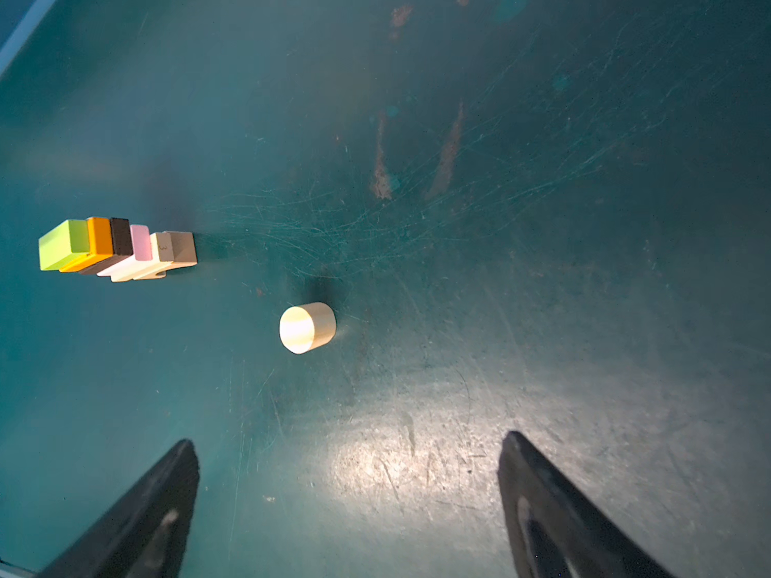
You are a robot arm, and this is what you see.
Operator: For a viewer looking at a mirror reflection of this photo, which item sits on the right-hand side, the lime green brick near x=63, y=245 or the tan short cylinder near x=310, y=320?
Robot: the lime green brick
Operator: To start with the rightmost of the two items in the image, which should the arm pick up, the lime green brick near x=63, y=245 or the tan short cylinder near x=310, y=320?
Robot: the tan short cylinder
